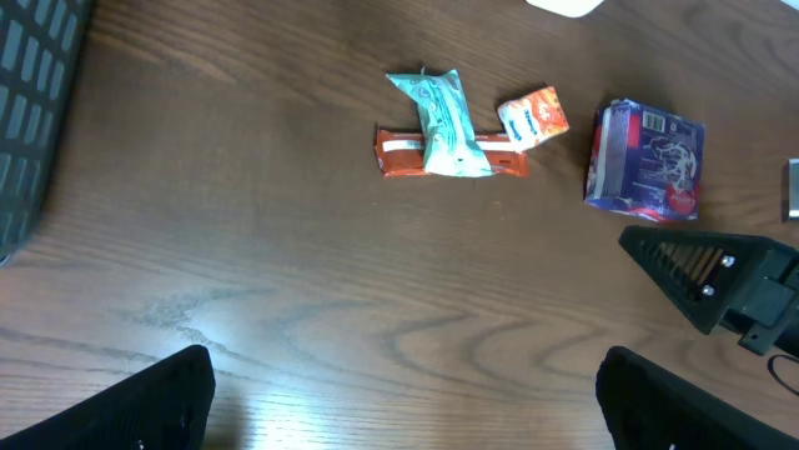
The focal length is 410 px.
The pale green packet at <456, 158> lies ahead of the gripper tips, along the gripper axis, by 296 millimetres.
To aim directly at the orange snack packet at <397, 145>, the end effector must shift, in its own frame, down.
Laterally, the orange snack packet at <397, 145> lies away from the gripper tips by 5 millimetres to the left.
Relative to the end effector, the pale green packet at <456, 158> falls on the right.
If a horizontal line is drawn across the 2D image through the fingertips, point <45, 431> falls below it.
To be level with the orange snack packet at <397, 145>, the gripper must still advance 325 millimetres.
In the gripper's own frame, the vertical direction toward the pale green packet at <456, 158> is down.
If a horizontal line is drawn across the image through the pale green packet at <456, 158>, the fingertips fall below it.
